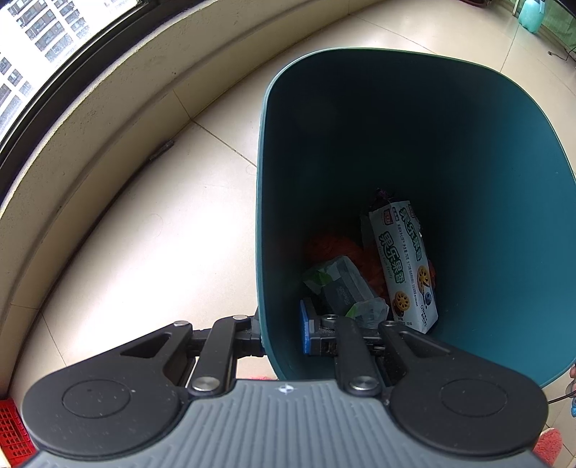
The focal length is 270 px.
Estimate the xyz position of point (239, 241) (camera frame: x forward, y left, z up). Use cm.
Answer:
(42.7, 8.6, 1.2)

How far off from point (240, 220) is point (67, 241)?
0.413 m

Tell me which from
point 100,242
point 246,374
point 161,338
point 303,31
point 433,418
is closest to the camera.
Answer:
point 433,418

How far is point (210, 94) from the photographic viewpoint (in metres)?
0.523

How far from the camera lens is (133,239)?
1.457ft

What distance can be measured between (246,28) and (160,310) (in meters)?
0.632

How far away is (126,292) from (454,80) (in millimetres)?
542

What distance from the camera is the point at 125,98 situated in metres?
0.386

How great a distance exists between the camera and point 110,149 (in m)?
0.428

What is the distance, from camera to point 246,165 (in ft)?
1.527

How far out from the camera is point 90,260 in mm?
437

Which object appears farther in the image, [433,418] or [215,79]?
[215,79]

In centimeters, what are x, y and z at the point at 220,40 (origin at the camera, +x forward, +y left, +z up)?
(44.8, 15.9, 46.2)

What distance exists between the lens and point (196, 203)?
1.491 ft

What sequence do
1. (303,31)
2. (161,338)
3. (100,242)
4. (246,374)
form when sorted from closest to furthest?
(161,338) < (246,374) < (100,242) < (303,31)

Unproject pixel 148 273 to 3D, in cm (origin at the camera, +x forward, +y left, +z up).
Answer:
(42.3, 25.5, -4.4)

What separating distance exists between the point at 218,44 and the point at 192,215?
15.52 inches

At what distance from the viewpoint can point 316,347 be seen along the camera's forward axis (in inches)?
4.02

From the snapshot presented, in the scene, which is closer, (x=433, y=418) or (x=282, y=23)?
(x=433, y=418)

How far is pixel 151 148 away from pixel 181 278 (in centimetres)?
30.5

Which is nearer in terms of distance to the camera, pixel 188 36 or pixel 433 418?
pixel 433 418

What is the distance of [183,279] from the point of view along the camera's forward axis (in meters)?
0.416

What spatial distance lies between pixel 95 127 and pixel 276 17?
0.500m
